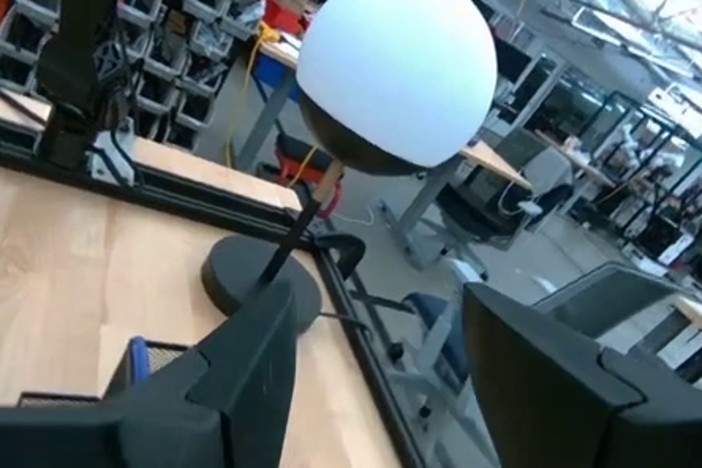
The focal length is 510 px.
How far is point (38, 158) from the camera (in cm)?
57.9
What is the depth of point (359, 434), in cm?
52.4
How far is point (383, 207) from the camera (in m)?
3.607
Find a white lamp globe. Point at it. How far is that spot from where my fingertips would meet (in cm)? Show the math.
Where the fingertips would meet: at (375, 301), depth ≈ 10.9 cm
White lamp globe: at (396, 68), depth ≈ 44.7 cm
Forward = object depth - fingertip depth = 44.7 - 10.9 = 33.8 cm
Right of the fingertips ≈ 5.1 cm
Down from the fingertips ≈ -14.7 cm
Distance = √(forward² + right² + down²) = √(33.8² + 5.1² + (-14.7)²) = 37.2 cm
